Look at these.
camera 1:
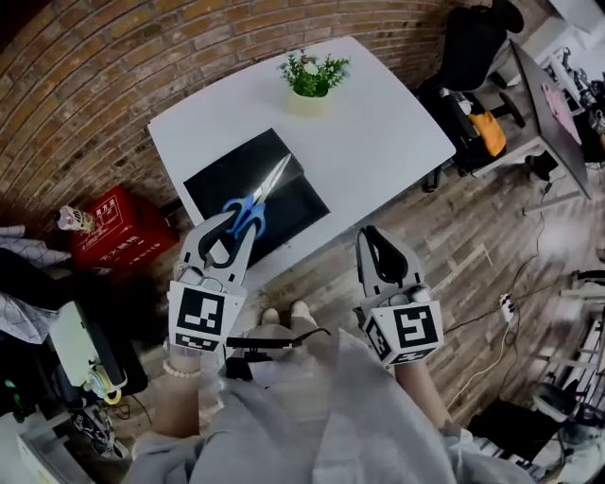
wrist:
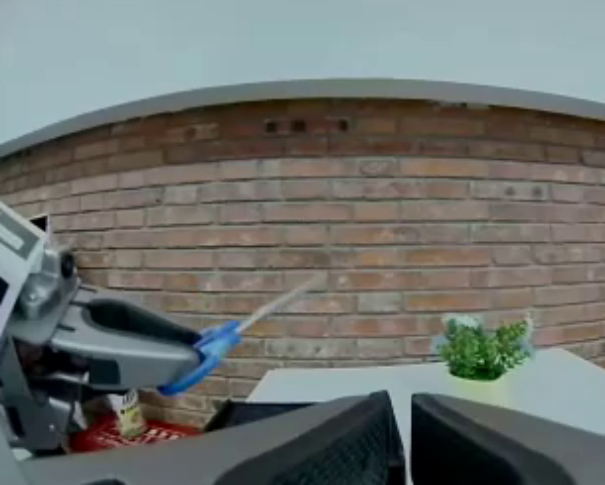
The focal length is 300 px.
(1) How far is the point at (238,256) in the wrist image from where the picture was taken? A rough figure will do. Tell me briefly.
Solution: Estimated at 0.84 m.
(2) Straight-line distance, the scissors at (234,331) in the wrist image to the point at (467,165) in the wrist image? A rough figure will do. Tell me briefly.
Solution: Approximately 0.72 m.
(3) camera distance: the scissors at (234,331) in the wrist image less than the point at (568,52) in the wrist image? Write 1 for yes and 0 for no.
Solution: 1
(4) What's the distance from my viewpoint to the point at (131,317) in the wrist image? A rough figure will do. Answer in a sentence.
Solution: It's 0.25 m away.
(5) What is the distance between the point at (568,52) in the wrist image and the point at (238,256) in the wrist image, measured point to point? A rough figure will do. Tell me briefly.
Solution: About 1.06 m apart.
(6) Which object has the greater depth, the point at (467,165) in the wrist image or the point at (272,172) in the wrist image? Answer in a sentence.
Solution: It's the point at (272,172) in the wrist image.
